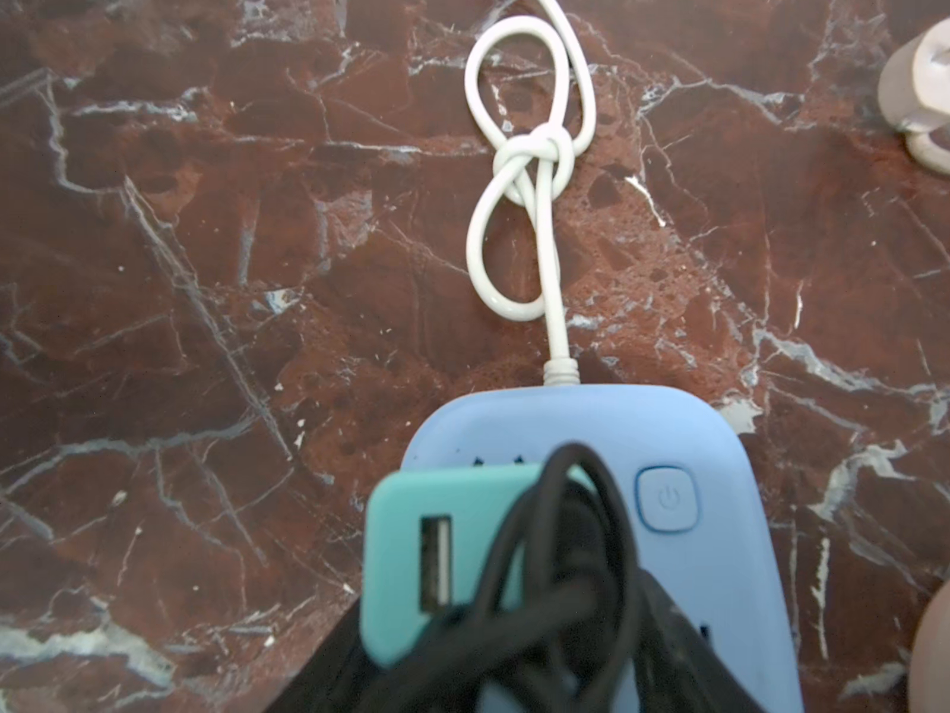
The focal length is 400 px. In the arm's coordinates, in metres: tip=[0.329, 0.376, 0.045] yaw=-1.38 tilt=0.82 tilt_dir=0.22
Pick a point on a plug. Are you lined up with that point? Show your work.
Plug: pixel (936, 82)
Where the gripper would land, going straight down: (503, 589)
Gap right in the image ≈ 0.173 m
Gap up in the image ≈ 0.164 m
Image right, in the arm's axes = (cos(yaw), sin(yaw)) = (cos(-1.38), sin(-1.38)) = (0.190, -0.982)
Image up, in the arm's axes = (-sin(yaw), cos(yaw)) = (0.982, 0.190)
Move = gap right * image right + gap up * image up = 0.173 * (0.190, -0.982) + 0.164 * (0.982, 0.190) = (0.194, -0.139) m
Goal = tip + move = (0.329, 0.376) + (0.194, -0.139) = (0.523, 0.237) m
Length of the move = sqrt(0.194^2 + (-0.139)^2) = 0.239 m
Lined up (within 0.02 m)? 0.239 >= 0.02, so no
